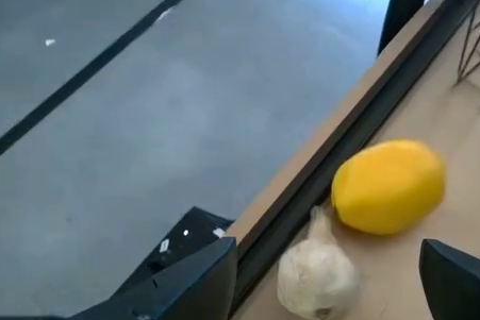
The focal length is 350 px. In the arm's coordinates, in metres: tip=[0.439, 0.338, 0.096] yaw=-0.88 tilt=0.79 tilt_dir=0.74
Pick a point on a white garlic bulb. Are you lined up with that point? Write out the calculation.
White garlic bulb: at (316, 278)
Spot straight below the gripper: (319, 287)
Offset right in the image ≈ -0.001 m
Offset up in the image ≈ 0.005 m
Image right, in the arm's axes = (cos(yaw), sin(yaw)) = (cos(-0.88), sin(-0.88)) = (0.637, -0.771)
Image up, in the arm's axes = (-sin(yaw), cos(yaw)) = (0.771, 0.637)
Move = offset right × image right + offset up × image up = -0.001 × (0.637, -0.771) + 0.005 × (0.771, 0.637) = (0.003, 0.004) m
Target = tip + move = (0.439, 0.338) + (0.003, 0.004) = (0.442, 0.342) m
Distance to move = √(0.003² + 0.004²) = 0.005 m
Lined up (within 0.02 m)? 0.005 < 0.02, so yes
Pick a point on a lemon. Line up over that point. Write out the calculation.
Lemon: at (389, 187)
Spot straight below the gripper: (319, 287)
Offset right in the image ≈ 0.038 m
Offset up in the image ≈ 0.051 m
Image right, in the arm's axes = (cos(yaw), sin(yaw)) = (cos(-0.88), sin(-0.88)) = (0.637, -0.771)
Image up, in the arm's axes = (-sin(yaw), cos(yaw)) = (0.771, 0.637)
Move = offset right × image right + offset up × image up = 0.038 × (0.637, -0.771) + 0.051 × (0.771, 0.637) = (0.064, 0.003) m
Target = tip + move = (0.439, 0.338) + (0.064, 0.003) = (0.503, 0.341) m
Distance to move = √(0.064² + 0.003²) = 0.064 m
Lined up before the move (within 0.02 m)? 0.064 ≥ 0.02, so no
